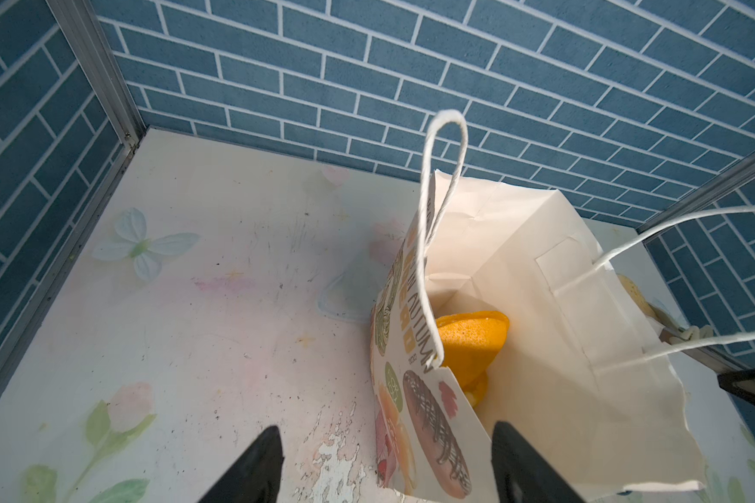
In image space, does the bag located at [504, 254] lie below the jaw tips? No.
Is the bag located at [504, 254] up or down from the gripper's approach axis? Shift down.
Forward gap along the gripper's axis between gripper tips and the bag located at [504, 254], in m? Around 0.197 metres forward.
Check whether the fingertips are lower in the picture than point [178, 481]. No.
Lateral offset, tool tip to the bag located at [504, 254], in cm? Maybe 12.0 centimetres to the right.
